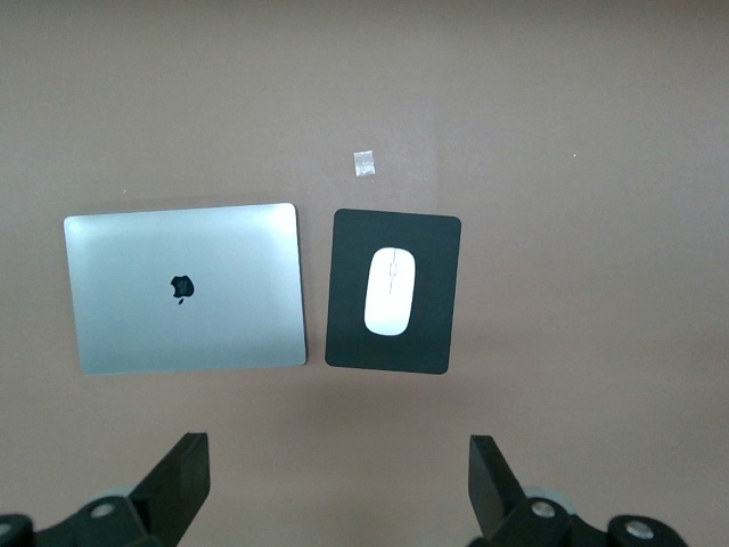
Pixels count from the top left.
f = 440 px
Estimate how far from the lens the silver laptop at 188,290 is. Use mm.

That's 567 millimetres.

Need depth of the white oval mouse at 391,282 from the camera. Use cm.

I'd estimate 56.9 centimetres.

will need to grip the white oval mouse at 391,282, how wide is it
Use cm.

I'd estimate 6.0 centimetres.

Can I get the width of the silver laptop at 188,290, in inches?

It's about 8.3 inches across.

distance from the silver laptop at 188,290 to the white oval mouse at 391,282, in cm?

About 26.1 centimetres apart.

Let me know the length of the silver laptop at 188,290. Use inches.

It measures roughly 11.8 inches.

